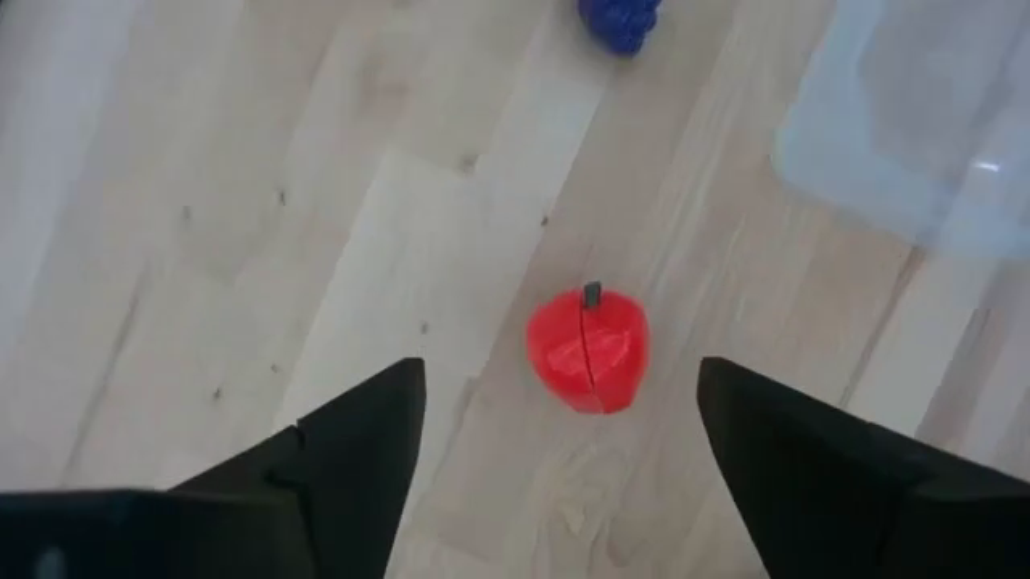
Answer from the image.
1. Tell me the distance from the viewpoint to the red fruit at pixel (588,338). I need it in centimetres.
23.2 cm
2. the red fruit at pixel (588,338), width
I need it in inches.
2.2 in
